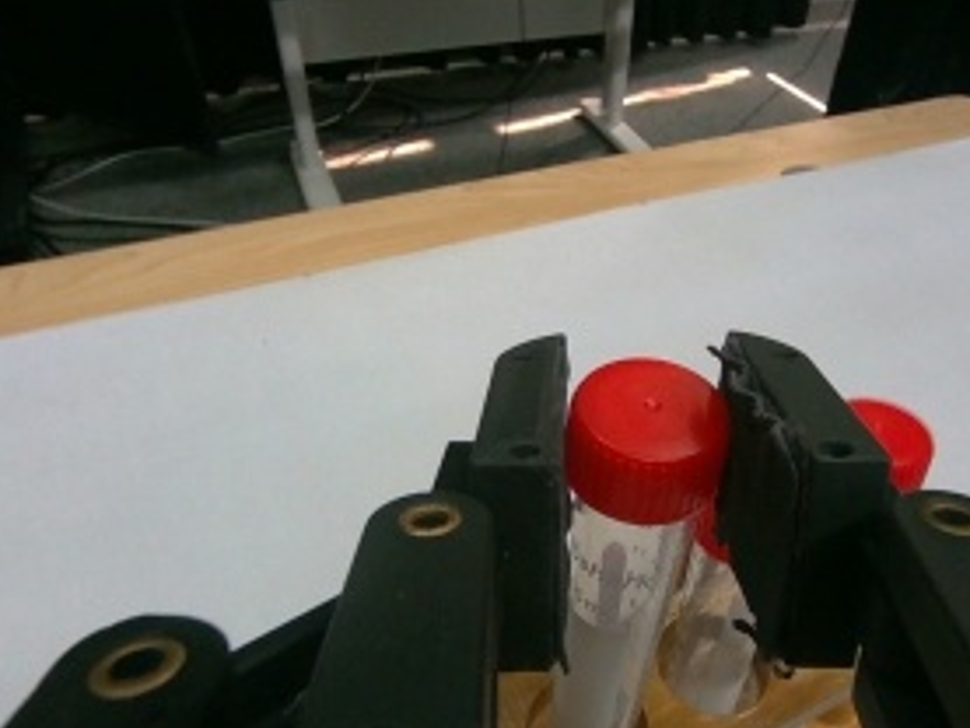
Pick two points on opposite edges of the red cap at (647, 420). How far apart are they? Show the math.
Actual span ≈ 2.2 cm
Edges: (647, 362), (647, 523)
Apparent span = 523 - 362 = 161 px
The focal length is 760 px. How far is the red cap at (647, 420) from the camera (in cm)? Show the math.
Depth = focal length · actual span / apparent span = 760 · 2.2 / 161 = 10.4 cm
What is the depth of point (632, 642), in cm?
10.6
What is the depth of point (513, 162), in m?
1.788
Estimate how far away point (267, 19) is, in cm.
192.8
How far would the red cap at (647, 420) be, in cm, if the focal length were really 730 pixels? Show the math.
Depth = focal length · actual span / apparent span = 730 · 2.2 / 161 = 10.0 cm
